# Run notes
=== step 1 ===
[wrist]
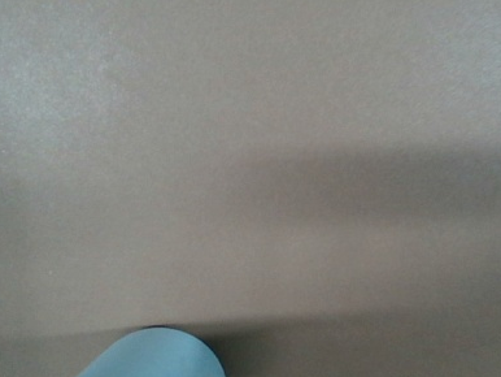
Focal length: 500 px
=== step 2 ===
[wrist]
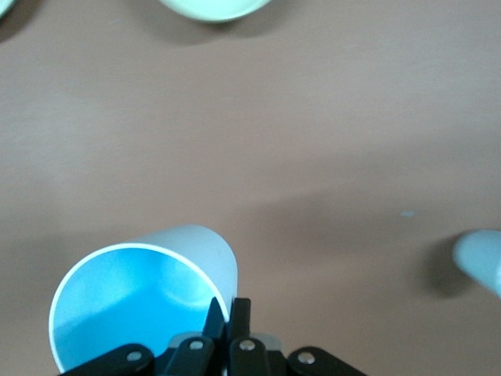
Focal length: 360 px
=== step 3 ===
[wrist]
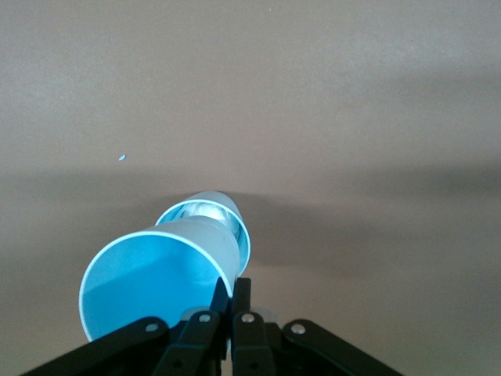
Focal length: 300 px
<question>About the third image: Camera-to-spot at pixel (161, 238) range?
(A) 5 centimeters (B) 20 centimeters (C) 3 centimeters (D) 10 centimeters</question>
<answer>B</answer>
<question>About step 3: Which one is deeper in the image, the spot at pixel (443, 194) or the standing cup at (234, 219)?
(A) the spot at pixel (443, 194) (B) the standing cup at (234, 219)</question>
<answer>A</answer>
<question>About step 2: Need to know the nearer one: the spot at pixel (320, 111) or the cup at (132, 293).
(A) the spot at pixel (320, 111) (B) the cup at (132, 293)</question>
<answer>B</answer>
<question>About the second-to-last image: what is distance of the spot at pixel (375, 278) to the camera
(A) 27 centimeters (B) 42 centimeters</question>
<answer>B</answer>
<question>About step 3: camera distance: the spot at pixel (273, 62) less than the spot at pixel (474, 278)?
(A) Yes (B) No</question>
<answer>A</answer>
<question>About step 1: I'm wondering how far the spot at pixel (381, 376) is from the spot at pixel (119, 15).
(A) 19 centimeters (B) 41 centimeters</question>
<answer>A</answer>
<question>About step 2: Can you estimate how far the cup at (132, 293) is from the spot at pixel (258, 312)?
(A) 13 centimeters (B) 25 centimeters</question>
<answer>B</answer>
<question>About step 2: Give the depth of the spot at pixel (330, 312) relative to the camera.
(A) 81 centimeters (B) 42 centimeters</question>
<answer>B</answer>
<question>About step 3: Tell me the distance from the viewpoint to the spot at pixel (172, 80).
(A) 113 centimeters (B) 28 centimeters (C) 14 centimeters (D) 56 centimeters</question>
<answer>B</answer>
